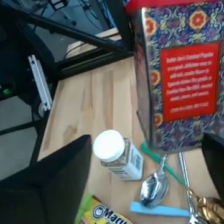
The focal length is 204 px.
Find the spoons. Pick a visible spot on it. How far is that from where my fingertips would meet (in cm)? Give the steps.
Where the fingertips would meet: at (152, 145), depth ≈ 10.9 cm
Spoons: at (153, 183), depth ≈ 32.0 cm
Forward = object depth - fingertip depth = 32.0 - 10.9 = 21.1 cm
Right of the fingertips ≈ 2.3 cm
Down from the fingertips ≈ 9.6 cm
Straight-line distance = √(forward² + right² + down²) = √(21.1² + 2.3² + 9.6²) = 23.3 cm
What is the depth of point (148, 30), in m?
0.091
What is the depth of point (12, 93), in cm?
66.8
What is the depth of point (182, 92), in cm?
10.5
